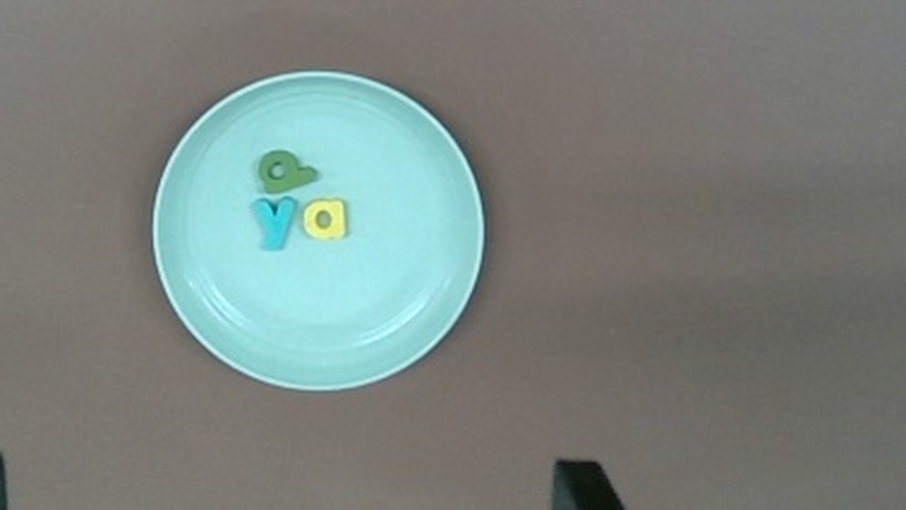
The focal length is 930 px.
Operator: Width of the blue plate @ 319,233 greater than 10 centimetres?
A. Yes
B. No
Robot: A
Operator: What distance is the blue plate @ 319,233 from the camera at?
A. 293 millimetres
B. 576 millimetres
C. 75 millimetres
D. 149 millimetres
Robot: B
